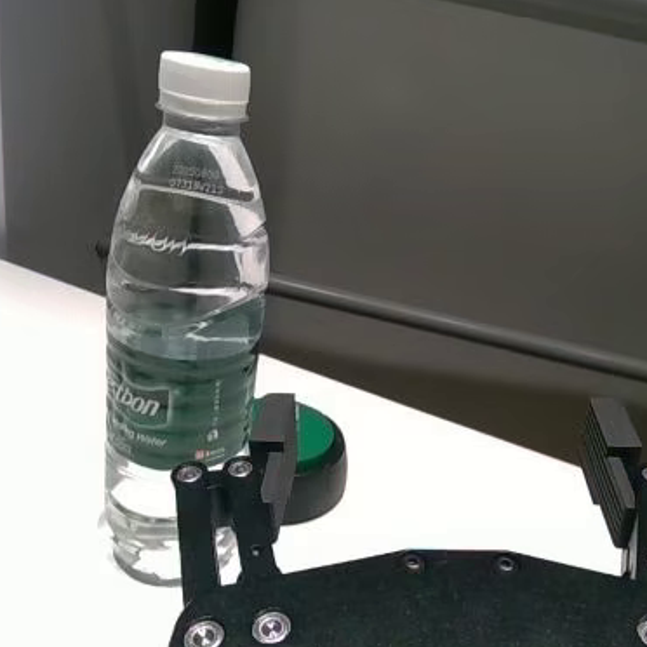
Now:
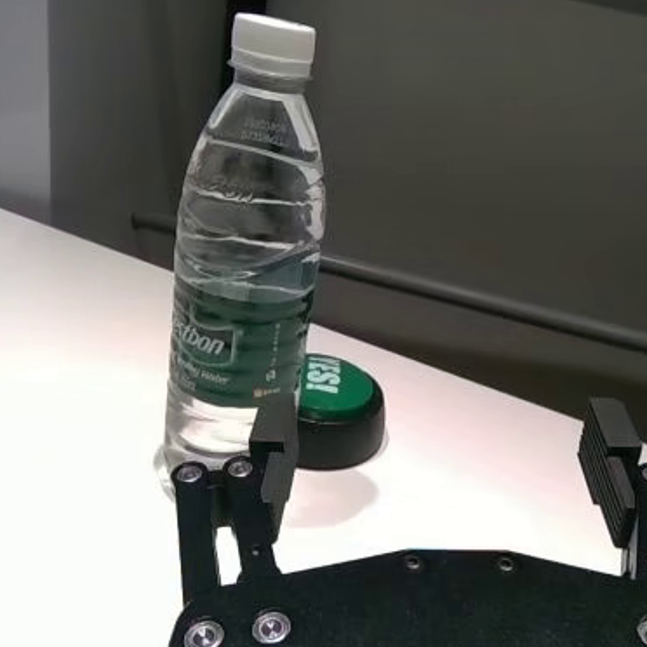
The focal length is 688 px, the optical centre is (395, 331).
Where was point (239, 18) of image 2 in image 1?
[166, 58]
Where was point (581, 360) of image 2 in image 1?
[561, 385]
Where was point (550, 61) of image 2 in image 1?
[522, 84]
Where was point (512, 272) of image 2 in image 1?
[488, 296]
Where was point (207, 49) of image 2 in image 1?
hidden
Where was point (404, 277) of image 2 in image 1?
[376, 305]
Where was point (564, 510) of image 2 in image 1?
hidden
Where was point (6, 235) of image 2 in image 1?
out of view
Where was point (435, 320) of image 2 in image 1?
[412, 346]
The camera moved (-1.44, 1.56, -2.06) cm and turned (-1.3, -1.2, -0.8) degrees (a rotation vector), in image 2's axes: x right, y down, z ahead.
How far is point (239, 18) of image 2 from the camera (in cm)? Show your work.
Same point in image 1: (166, 58)
Lens distortion: small
Corrected for the turn = (166, 58) rotated by (1.3, 1.2, 0.8) degrees = (184, 39)
Disparity in x = 184 − 239 = -55 px
Pixels from centre = 184 − 395 = -211 px
Depth = (focal length × move right − pixels from centre × move ahead) ÷ disparity = (688 × (-1.44) − (-211) × (-2.06)) ÷ (-55) = (-990.72 − 434.66) ÷ (-55) = -1425.38 ÷ (-55) = 25.9 cm
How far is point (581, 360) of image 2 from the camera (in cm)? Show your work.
Same point in image 1: (561, 385)
Lens distortion: small
Corrected for the turn = (561, 385) rotated by (1.3, 1.2, 0.8) degrees = (575, 372)
Disparity in y = 372 − 360 = 12 px
Pixels from centre = 372 − 331 = 41 px
Depth = (focal length × move down − pixels from centre × move ahead) ÷ disparity = (688 × 1.56 − 41 × (-2.06)) ÷ 12 = (1073.28 − (-84.46)) ÷ 12 = 1157.74 ÷ 12 = 96.5 cm
